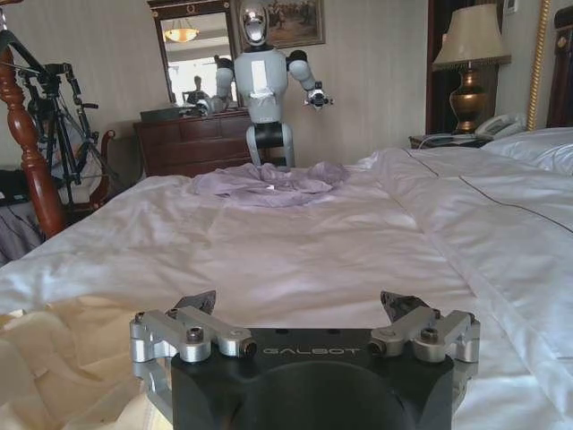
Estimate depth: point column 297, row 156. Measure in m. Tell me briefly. The distance between the lens and point column 297, row 156 is 3.62 m.
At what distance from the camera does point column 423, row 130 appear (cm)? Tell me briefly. The estimated depth of point column 423, row 130 from the camera is 352 cm.
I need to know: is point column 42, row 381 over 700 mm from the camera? No.
